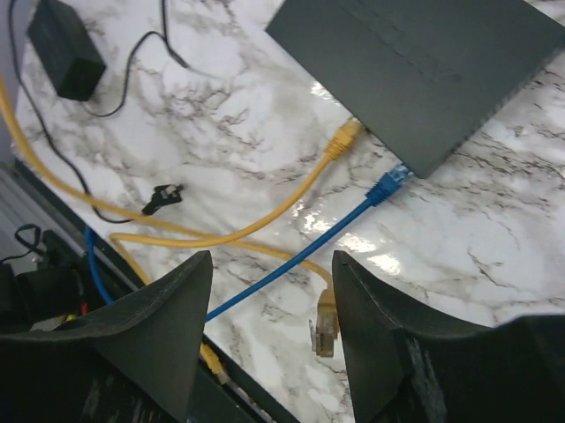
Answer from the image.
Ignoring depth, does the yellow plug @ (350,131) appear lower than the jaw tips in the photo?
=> No
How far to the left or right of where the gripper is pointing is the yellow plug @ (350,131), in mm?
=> Right 51 millimetres
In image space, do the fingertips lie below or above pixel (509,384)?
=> Above
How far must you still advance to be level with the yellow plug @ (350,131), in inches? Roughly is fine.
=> 4 inches
